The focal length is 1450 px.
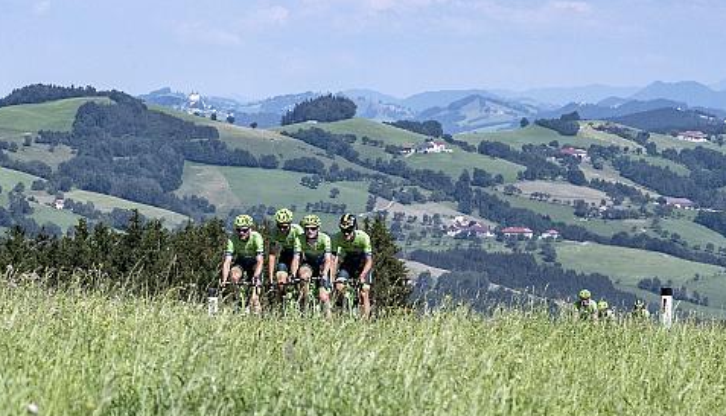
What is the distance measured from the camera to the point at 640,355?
11889 millimetres

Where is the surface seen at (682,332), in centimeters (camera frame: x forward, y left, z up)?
(1479, -323, -126)

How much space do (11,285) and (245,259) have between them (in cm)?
757

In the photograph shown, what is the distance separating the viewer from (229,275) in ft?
62.0

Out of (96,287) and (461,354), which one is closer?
(461,354)

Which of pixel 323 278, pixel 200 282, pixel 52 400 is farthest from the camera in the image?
pixel 200 282

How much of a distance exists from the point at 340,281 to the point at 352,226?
0.93m

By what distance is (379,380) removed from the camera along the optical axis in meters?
8.17

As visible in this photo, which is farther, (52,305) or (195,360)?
(52,305)

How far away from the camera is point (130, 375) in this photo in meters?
7.73

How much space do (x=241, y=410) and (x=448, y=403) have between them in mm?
1128

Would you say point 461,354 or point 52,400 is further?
point 461,354

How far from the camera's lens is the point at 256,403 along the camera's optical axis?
7.40 meters

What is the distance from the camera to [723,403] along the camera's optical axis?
33.8ft

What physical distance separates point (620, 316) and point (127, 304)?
255 inches

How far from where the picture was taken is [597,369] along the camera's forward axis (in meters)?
10.6

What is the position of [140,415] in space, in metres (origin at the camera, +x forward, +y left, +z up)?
(6.87, 1.05, -0.98)

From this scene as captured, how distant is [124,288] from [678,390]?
516 cm

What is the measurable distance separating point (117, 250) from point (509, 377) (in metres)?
29.4

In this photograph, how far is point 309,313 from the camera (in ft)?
43.6

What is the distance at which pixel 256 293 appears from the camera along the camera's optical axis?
637 inches

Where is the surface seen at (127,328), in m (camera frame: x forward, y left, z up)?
(9.65, 1.58, -0.80)

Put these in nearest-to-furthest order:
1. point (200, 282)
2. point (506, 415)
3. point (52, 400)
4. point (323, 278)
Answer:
1. point (52, 400)
2. point (506, 415)
3. point (323, 278)
4. point (200, 282)
